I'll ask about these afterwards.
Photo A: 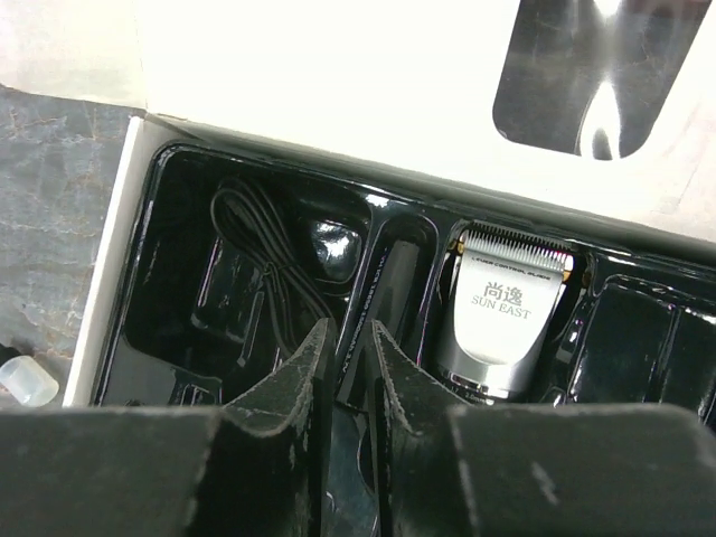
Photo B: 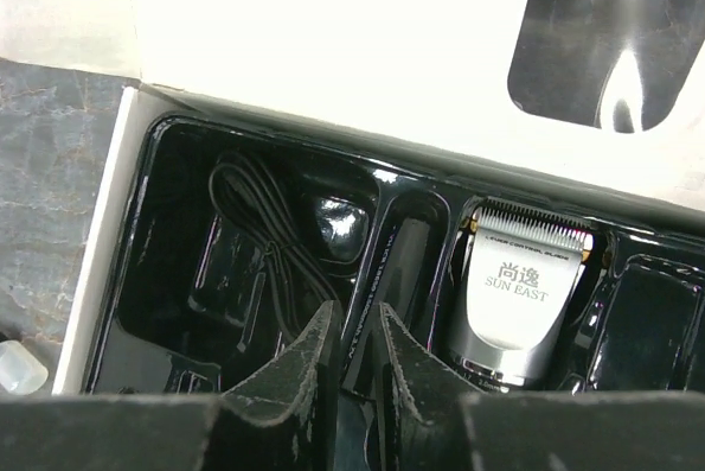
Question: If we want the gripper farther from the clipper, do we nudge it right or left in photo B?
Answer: left

